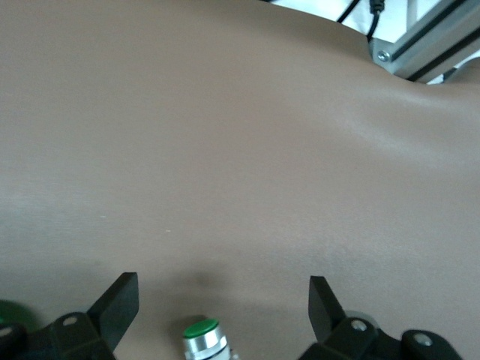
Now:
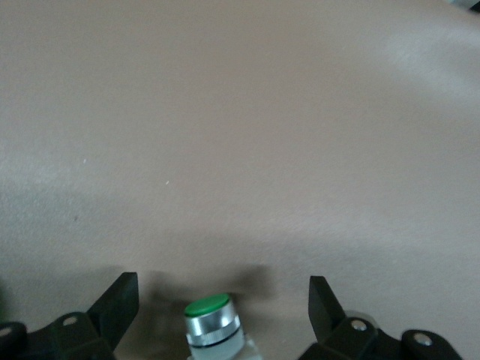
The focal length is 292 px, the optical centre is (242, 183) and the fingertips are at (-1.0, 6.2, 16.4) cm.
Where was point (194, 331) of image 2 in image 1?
[191, 349]
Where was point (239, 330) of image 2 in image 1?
[225, 348]
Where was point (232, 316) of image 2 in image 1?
[219, 338]
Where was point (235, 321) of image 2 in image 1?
[221, 341]
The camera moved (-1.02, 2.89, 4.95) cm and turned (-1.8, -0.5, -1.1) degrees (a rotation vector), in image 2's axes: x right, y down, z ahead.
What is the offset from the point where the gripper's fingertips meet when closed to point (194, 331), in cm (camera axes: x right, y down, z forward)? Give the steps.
Match in image 1: (191, 349)
Lens distortion: small
Corrected for the turn = (191, 349) rotated by (1.8, 0.5, 1.1) degrees = (191, 336)
Shift in y = 336 − 331 = 5 px, too small to triangulate
Depth ≈ 14.0 cm
Right of the camera = (x − centre x) × depth ÷ focal length = (194 − 242) × 14.0 ÷ 292 = -2.3 cm
Down from the camera = (y − centre y) × depth ÷ focal length = (331 − 183) × 14.0 ÷ 292 = 7.1 cm
From the fingertips = (right, down, depth) − fingertips = (-2.3, 7.1, 14.0) − (-1.0, 6.2, 16.4) = (-1.3, 0.9, -2.4) cm
If I closed now, would that point be between the fingertips? maybe
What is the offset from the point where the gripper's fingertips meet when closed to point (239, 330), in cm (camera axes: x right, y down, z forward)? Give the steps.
Match in image 1: (225, 348)
Lens distortion: small
Corrected for the turn = (225, 348) rotated by (1.8, 0.5, 1.1) degrees = (225, 336)
Shift in x = 225 − 239 = -14 px
Pixels from centre = 225 − 242 = -17 px
Depth = (focal length × move right − pixels from centre × move ahead) ÷ shift = (292 × (-1.02) − (-17) × 4.95) ÷ (-14) = (-297.84 − (-84.15)) ÷ (-14) = -213.69 ÷ (-14) = 15.3 cm
Right of the camera = (x − centre x) × depth ÷ focal length = (239 − 242) × 15.3 ÷ 292 = -0.2 cm
Down from the camera = (y − centre y) × depth ÷ focal length = (330 − 183) × 15.3 ÷ 292 = 7.7 cm
From the fingertips = (right, down, depth) − fingertips = (-0.2, 7.7, 15.3) − (-1.0, 6.2, 16.4) = (0.8, 1.5, -1.1) cm
If I closed now, would that point be between the fingertips? maybe
